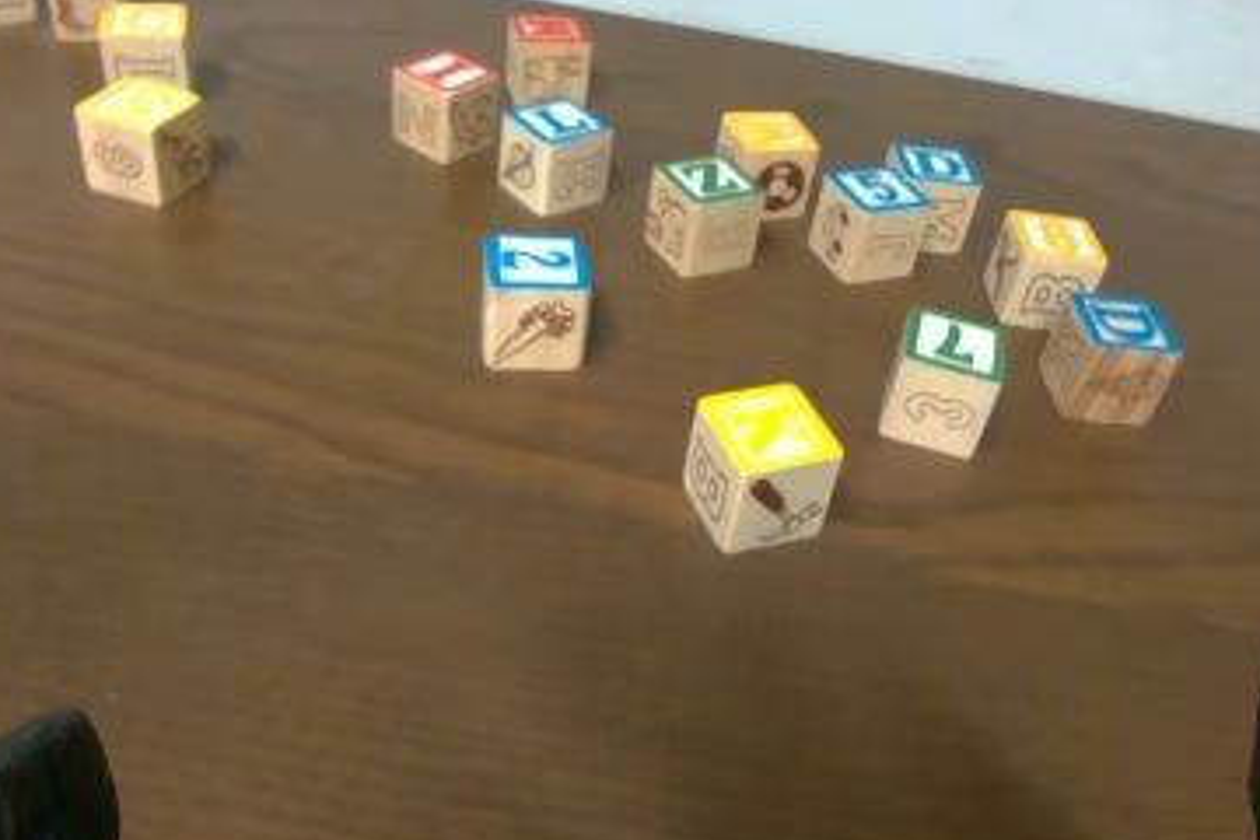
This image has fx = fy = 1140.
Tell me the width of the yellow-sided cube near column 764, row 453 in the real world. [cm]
4.5 cm
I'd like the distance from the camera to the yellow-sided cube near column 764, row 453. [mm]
291 mm
